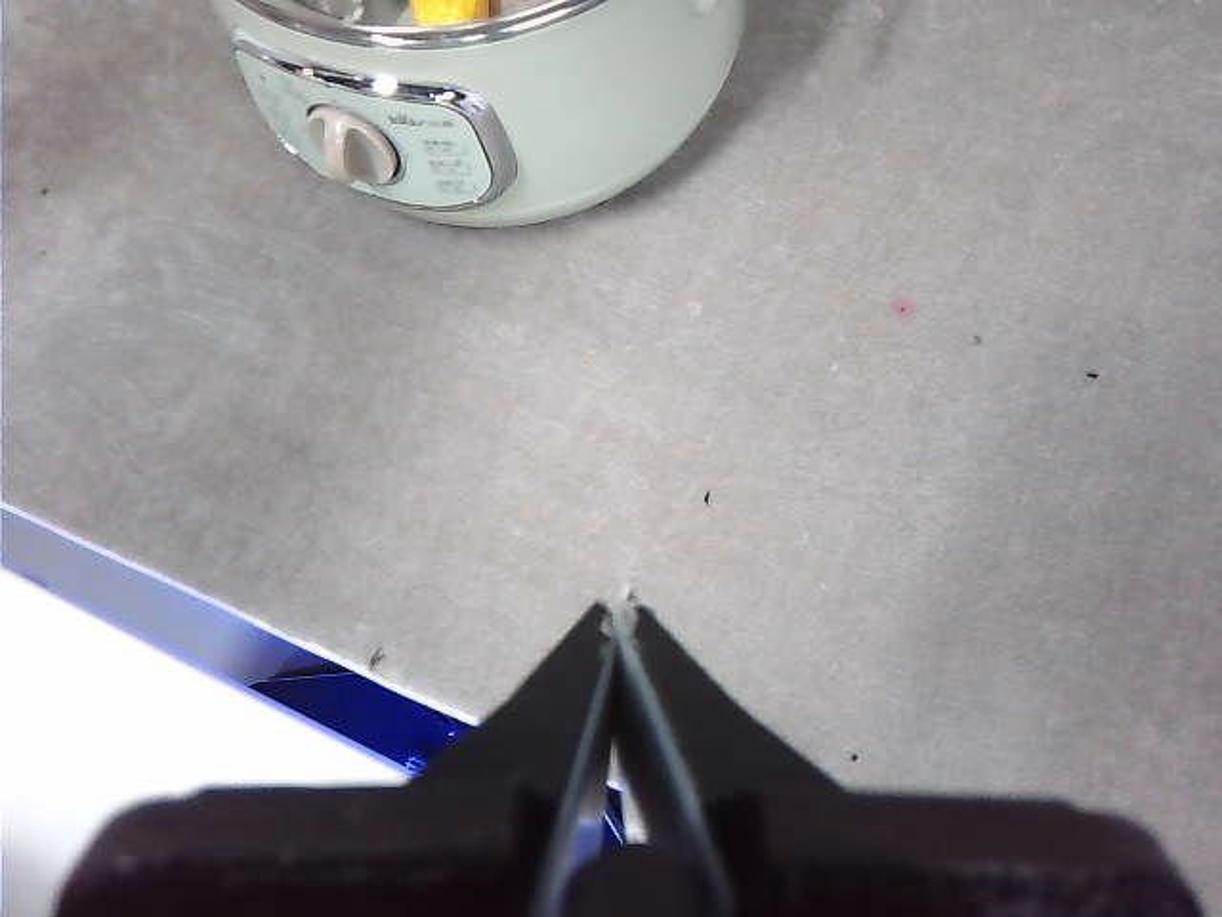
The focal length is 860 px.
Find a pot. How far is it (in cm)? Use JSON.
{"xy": [499, 98], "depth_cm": 33.7}
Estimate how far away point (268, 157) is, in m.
0.460
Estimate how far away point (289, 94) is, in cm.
35.0
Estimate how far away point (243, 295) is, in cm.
43.6
